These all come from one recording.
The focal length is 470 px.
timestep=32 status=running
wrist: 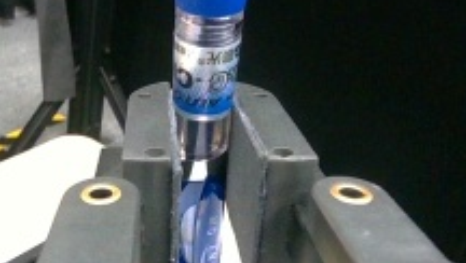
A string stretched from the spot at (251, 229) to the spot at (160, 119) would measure 2.6 cm.
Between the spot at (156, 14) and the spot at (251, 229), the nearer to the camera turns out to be the spot at (251, 229).
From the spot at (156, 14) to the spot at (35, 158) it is 86.8 cm.
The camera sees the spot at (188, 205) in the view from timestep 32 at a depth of 9.8 cm.
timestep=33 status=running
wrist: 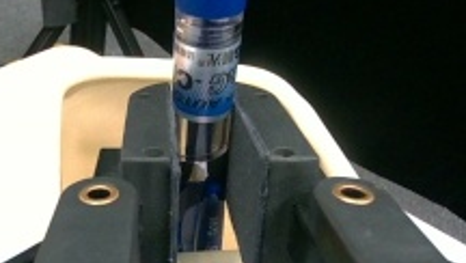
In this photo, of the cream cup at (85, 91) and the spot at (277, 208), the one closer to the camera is the spot at (277, 208).
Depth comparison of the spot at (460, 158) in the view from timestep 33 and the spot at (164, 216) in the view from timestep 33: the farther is the spot at (460, 158) in the view from timestep 33.
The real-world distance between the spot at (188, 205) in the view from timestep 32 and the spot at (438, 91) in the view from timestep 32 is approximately 80.2 cm.
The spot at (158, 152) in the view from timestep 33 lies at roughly 8.1 cm from the camera.
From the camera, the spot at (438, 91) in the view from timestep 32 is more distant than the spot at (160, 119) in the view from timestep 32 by 73.5 cm.
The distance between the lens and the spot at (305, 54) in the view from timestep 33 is 98.4 cm.
